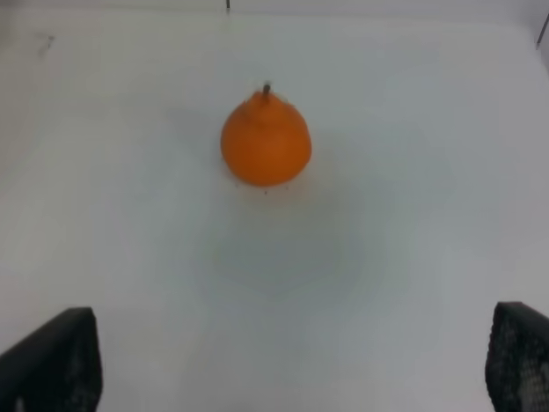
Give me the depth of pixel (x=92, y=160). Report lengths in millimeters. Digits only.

494

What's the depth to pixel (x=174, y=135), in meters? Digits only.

0.520

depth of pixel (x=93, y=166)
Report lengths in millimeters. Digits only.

489

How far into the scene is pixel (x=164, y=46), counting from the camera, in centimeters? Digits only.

61.7

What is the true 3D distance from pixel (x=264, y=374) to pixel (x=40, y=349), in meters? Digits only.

0.281

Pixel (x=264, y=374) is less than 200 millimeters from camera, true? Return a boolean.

False

